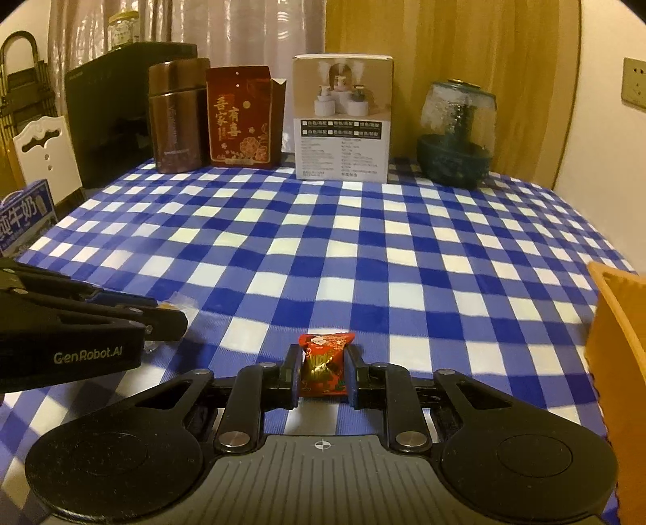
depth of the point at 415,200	36.7 centimetres
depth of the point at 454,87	33.2 centimetres
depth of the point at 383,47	38.7 centimetres
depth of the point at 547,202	41.9 centimetres
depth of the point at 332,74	32.1 centimetres
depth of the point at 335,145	38.3 centimetres
